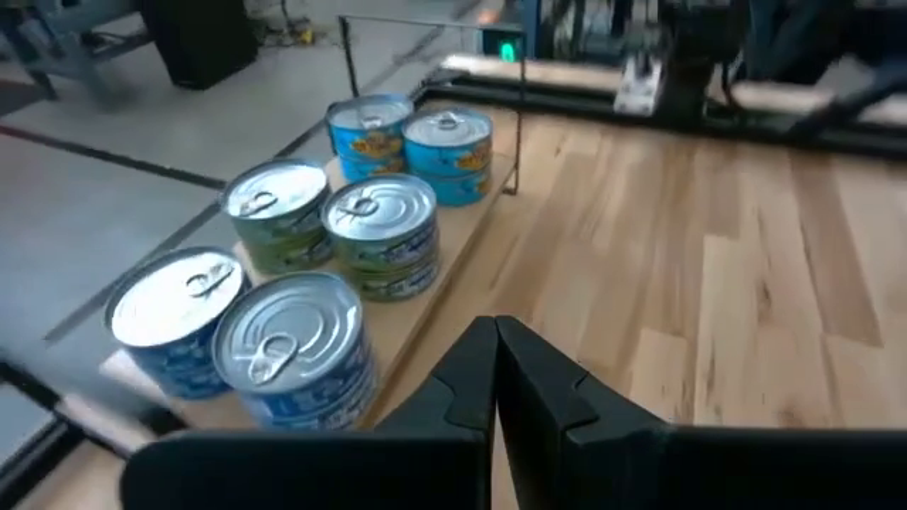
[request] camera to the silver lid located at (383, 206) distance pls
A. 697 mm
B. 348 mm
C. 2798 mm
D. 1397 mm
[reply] B. 348 mm
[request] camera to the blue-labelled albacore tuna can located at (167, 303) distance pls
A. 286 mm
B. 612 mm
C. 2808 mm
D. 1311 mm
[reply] A. 286 mm
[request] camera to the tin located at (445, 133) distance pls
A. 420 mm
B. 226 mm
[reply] A. 420 mm
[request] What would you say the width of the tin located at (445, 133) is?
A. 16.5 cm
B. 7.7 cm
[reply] B. 7.7 cm
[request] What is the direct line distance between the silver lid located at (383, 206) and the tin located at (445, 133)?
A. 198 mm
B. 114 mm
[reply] B. 114 mm
